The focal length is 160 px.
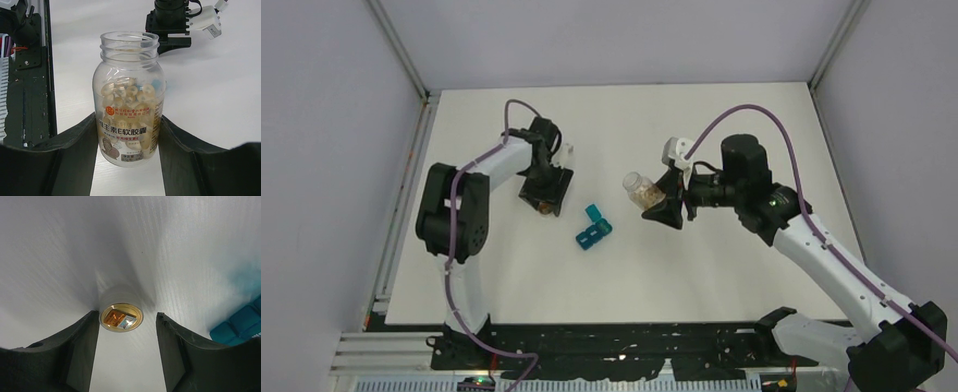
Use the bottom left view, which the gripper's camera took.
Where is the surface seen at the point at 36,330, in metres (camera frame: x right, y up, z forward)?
(-0.095, -0.035, 0.159)

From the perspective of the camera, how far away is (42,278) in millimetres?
121

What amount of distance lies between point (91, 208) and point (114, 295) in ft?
0.220

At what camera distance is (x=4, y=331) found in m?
0.156

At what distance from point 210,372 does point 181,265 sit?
0.086 metres

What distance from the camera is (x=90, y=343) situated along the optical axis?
0.369 feet

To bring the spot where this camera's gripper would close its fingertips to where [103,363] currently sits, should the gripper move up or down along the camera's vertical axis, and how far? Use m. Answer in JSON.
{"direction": "down", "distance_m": 0.076}

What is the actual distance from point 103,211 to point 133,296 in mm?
70

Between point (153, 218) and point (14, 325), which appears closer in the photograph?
point (153, 218)

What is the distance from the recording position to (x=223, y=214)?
0.102 m

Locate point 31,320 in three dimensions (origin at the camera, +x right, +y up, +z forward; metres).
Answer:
(-0.094, -0.024, 0.150)

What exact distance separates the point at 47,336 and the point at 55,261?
0.093m

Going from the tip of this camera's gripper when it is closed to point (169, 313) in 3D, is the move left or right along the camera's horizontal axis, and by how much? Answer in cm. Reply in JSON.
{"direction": "right", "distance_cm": 4.2}

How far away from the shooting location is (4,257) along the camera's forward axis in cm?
10.7

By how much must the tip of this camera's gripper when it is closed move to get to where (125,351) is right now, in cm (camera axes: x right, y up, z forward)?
(-0.3, -5.2, 5.2)

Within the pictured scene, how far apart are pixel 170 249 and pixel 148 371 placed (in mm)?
203

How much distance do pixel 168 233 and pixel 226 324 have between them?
0.128 metres

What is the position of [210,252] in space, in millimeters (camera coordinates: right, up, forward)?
(60, 32, 120)

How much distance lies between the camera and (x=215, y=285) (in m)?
0.142

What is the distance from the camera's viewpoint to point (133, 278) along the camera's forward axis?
12.9 cm

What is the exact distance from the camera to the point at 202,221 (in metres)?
0.104

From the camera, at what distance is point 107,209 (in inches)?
3.71

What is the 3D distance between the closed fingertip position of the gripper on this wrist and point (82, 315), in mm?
42

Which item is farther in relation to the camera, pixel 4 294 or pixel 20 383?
pixel 4 294

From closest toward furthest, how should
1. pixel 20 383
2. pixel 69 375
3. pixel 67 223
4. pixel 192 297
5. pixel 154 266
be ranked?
1. pixel 20 383
2. pixel 69 375
3. pixel 67 223
4. pixel 154 266
5. pixel 192 297

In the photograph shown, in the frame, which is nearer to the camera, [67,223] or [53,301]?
[67,223]

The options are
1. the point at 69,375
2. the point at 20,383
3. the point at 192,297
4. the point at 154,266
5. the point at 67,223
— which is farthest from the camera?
the point at 192,297
